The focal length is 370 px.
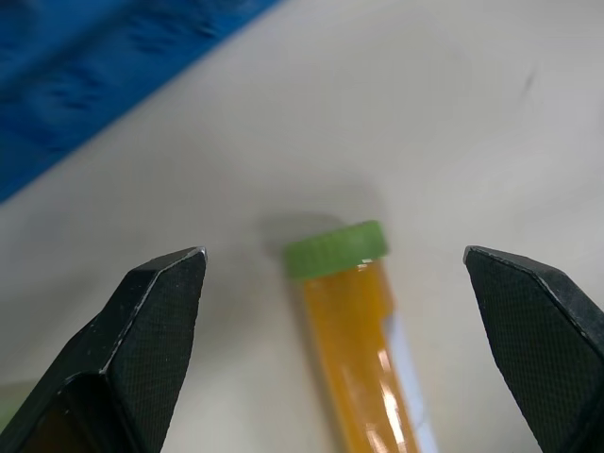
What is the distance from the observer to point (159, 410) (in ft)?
0.227

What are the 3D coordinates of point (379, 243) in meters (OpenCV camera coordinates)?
(0.026, 0.005, 0.126)

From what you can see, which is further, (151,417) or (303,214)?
(303,214)

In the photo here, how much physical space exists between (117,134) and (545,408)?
152mm

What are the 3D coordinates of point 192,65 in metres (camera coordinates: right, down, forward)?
(-0.043, -0.063, 0.145)

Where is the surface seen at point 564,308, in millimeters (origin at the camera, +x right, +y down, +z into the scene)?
(46, 14, 65)

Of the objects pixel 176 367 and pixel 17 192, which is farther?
pixel 17 192

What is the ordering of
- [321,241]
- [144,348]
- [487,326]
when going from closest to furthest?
[144,348]
[487,326]
[321,241]

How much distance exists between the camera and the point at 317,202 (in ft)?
0.440

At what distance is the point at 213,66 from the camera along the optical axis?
145 millimetres

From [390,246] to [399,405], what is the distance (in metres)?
0.052

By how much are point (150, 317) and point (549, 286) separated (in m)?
0.074

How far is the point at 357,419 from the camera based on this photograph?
12.0 centimetres

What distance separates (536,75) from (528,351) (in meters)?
0.117

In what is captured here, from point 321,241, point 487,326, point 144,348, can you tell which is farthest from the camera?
point 321,241

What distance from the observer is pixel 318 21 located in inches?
5.73

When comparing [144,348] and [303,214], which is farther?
[303,214]

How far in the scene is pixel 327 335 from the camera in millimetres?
123

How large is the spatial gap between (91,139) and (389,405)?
0.467 feet

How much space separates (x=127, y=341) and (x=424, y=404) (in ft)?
0.331

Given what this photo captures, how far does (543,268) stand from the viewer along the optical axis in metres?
0.076

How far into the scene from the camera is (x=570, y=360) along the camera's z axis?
0.205ft

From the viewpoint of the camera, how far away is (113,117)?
0.141 meters
